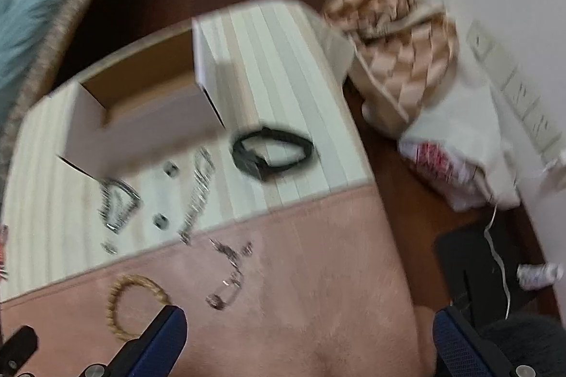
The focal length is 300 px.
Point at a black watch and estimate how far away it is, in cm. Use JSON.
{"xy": [253, 164], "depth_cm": 25.3}
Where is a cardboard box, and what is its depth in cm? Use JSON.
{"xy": [162, 101], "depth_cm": 23.2}
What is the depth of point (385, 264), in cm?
25.2
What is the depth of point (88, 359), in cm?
23.8
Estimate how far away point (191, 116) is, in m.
0.265
